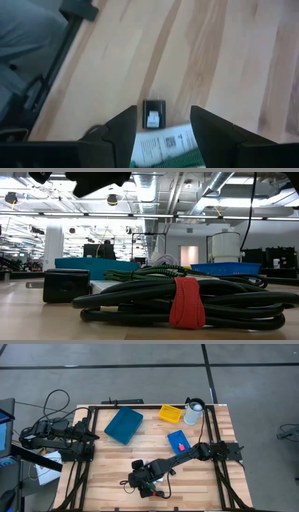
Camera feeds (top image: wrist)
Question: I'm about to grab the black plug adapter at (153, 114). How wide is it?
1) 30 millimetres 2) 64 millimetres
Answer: 1)

